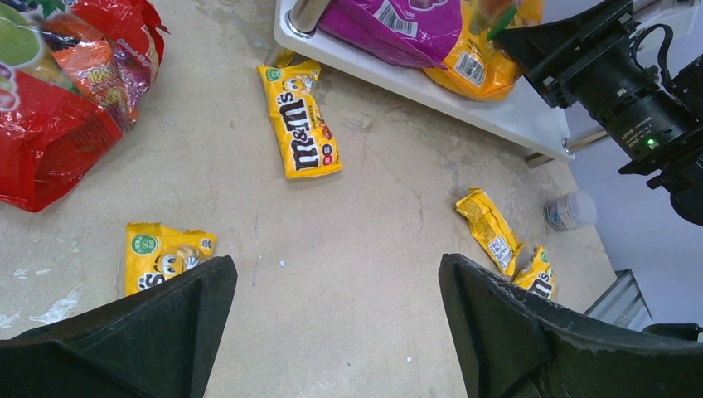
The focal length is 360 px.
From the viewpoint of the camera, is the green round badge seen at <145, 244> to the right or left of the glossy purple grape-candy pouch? left
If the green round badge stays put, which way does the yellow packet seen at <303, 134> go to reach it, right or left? left
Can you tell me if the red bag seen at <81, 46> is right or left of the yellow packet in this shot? left
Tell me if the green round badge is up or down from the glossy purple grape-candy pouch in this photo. down
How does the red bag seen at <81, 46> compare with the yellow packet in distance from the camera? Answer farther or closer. closer
